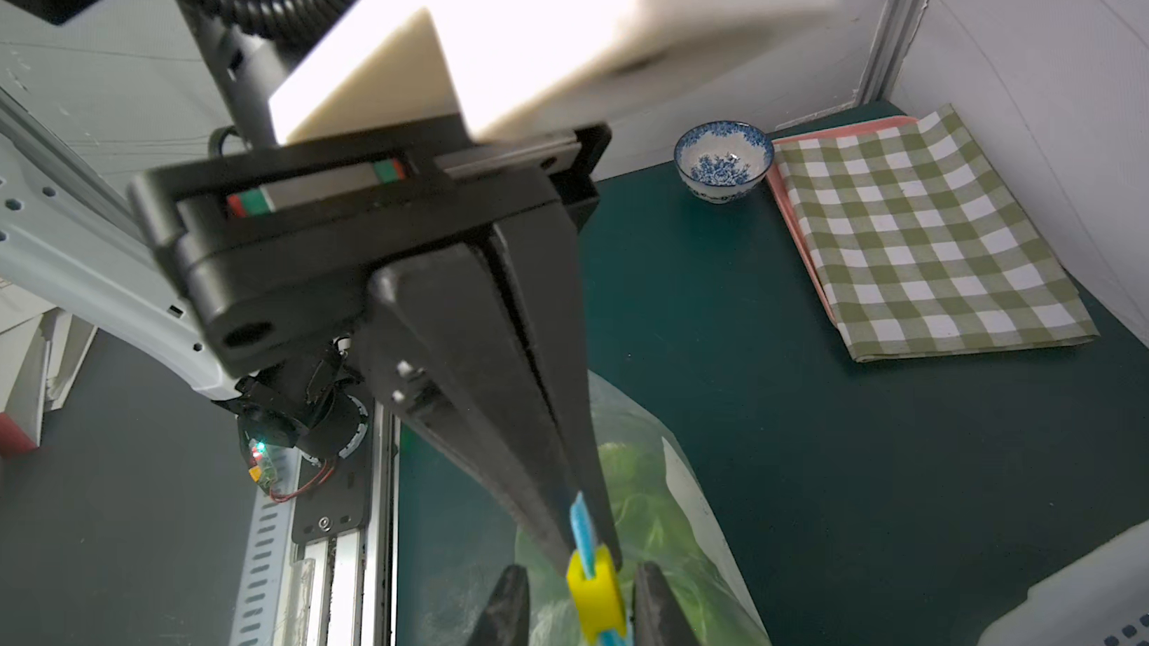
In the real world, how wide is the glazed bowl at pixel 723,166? about 12.1 centimetres
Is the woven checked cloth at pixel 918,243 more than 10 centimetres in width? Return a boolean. true
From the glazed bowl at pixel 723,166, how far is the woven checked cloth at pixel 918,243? about 24.1 centimetres
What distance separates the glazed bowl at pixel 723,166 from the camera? about 63.0 centimetres
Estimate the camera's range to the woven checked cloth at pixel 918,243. about 54.5 centimetres
